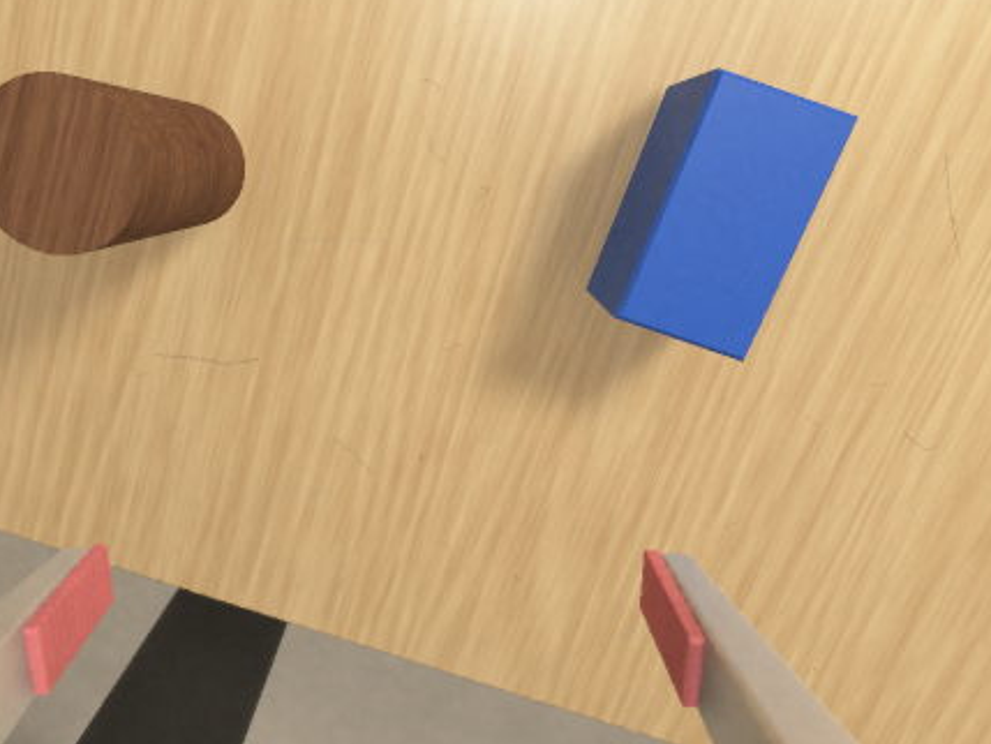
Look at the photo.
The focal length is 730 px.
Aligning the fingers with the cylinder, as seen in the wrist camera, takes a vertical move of 57 mm up.
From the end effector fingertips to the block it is 146 mm.
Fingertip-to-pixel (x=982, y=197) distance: 251 mm.
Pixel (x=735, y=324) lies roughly 144 mm from the fingertips.
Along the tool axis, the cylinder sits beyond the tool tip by 78 mm.
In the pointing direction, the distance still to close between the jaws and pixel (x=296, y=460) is 161 mm.
